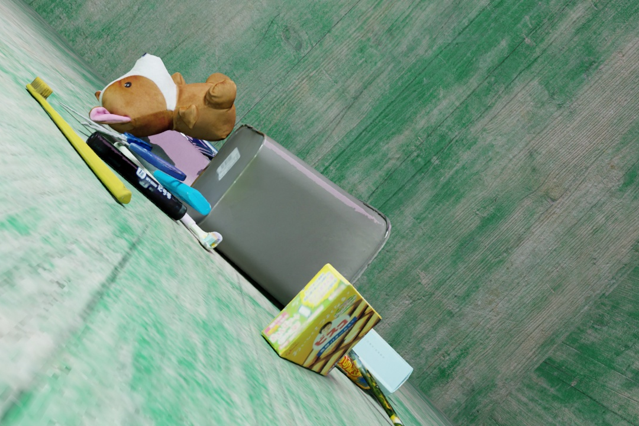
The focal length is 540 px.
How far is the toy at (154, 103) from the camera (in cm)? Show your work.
Edge pixels: (96, 92), (233, 129)
True size ≈ 19.8 cm
Size in pixels = √((233 - 96)² + (129 - 92)²) = 142 px
Depth = focal length · true size / size in pixels = 540 · 19.8 / 142 = 75.3 cm
